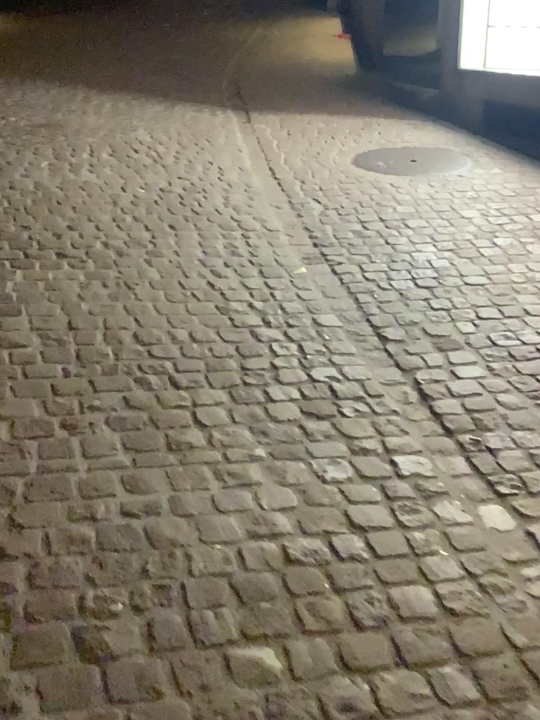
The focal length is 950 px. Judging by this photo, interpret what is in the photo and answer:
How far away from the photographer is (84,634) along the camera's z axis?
1806 millimetres

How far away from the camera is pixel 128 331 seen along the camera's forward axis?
304cm

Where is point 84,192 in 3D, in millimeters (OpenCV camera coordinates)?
(-852, -767, 4347)

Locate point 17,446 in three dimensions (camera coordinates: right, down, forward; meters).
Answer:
(-0.61, 0.21, 2.37)

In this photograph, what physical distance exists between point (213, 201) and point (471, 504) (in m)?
2.51

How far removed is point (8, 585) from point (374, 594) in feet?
2.38

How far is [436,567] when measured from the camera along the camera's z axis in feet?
6.82

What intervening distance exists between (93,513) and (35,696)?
529 mm

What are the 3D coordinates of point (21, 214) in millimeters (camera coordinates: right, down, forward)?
(-1036, -607, 3980)

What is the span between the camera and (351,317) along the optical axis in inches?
130

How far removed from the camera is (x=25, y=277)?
3361 mm

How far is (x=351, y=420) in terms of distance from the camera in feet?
8.73

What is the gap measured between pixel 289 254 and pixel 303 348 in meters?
0.89

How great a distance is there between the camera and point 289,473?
2.38 m

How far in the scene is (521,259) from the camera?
385 cm

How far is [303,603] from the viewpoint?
1942mm
